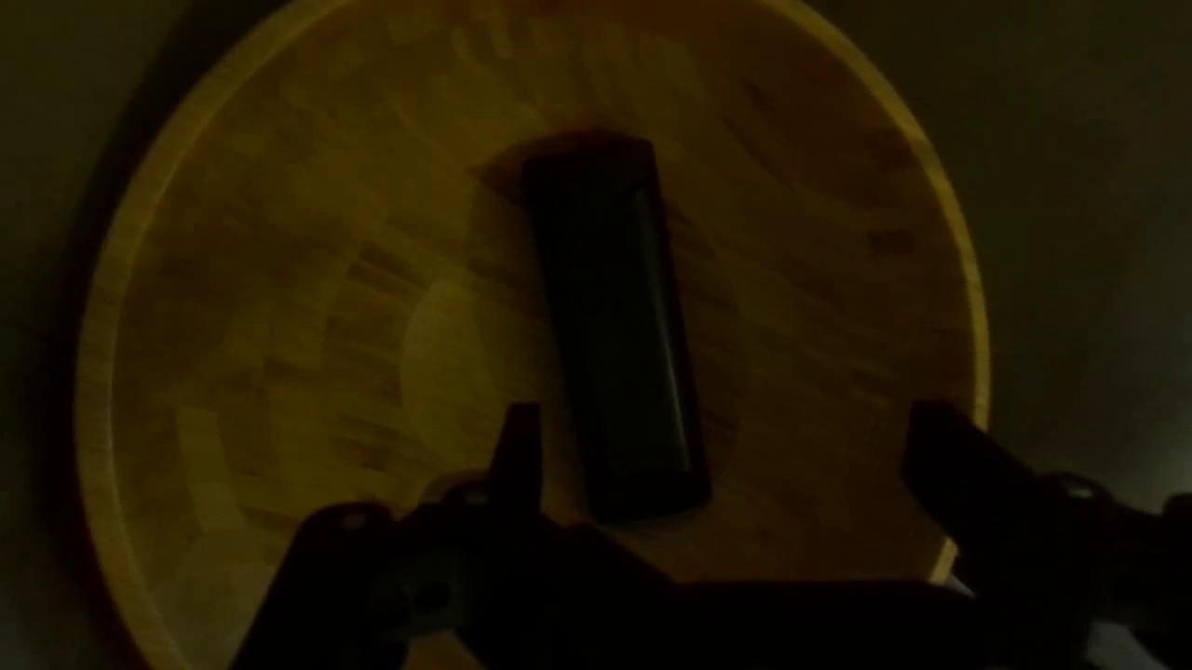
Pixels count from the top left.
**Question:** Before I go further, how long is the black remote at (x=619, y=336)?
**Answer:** Estimated 17.2cm.

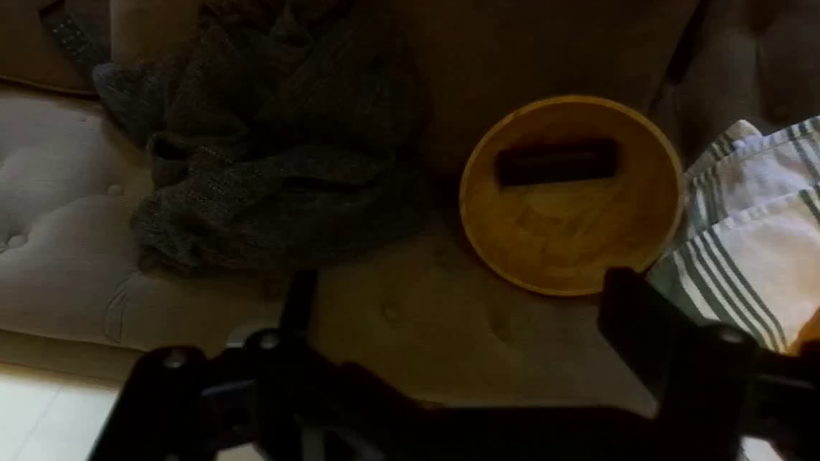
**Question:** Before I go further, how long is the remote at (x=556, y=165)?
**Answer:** Estimated 16.8cm.

